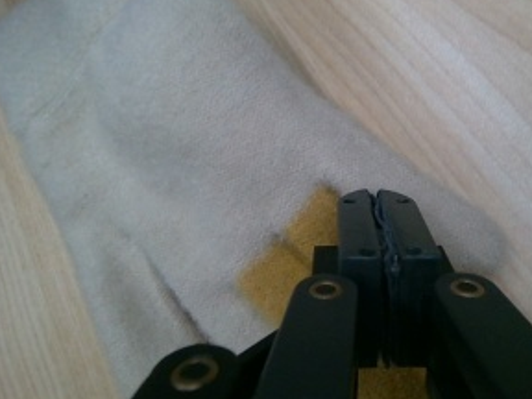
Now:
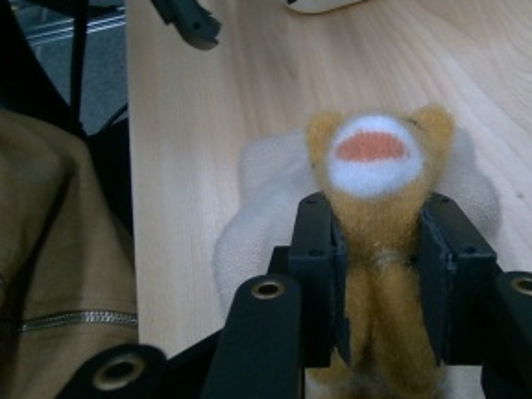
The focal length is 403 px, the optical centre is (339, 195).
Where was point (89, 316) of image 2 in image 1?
out of view
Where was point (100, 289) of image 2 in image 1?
out of view
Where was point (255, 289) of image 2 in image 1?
on the gripper
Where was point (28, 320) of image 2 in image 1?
out of view
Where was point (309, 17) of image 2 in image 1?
out of view
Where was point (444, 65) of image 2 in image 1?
out of view
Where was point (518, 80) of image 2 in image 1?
out of view
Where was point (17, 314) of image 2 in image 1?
out of view
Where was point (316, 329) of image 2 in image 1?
on the gripper
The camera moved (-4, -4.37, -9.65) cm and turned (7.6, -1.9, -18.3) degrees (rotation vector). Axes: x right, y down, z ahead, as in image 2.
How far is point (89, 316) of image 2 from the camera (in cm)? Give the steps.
Match in image 1: out of view, so can't triangulate
Depth by eye ≈ 25.1 cm
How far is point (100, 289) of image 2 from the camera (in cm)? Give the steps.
Match in image 1: out of view, so can't triangulate
Depth by eye ≈ 26.3 cm
